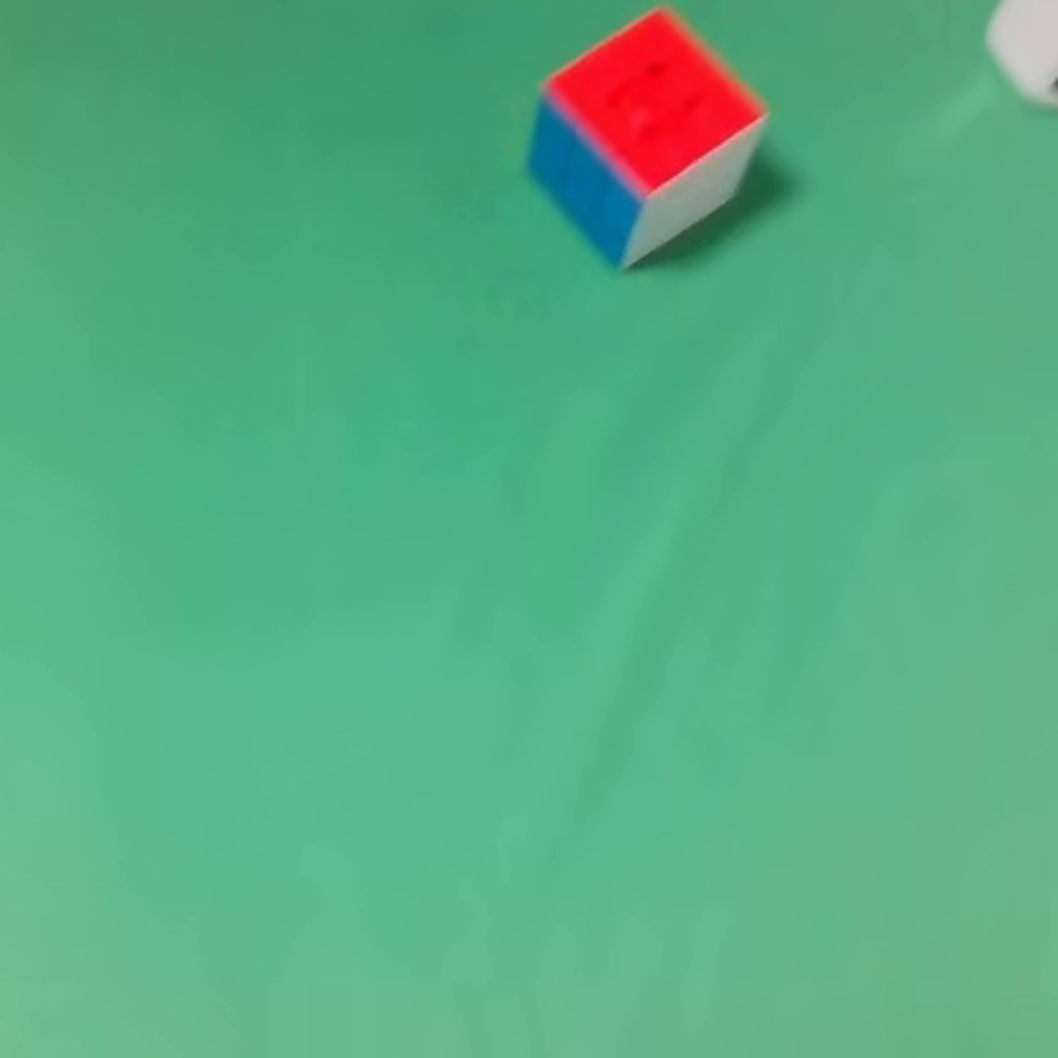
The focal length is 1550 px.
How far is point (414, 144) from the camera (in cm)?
58.9
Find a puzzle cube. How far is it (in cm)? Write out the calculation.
Location: (648, 131)
Edges: (562, 208), (723, 63)
Size in the image = sqrt((723 - 562)^2 + (208 - 63)^2) = 217 px
Real size: about 7.5 cm
Depth = focal length * real size / size in the image = 1550 * 7.5 / 217 = 53.6 cm
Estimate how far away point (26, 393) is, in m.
0.544
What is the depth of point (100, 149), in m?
0.583
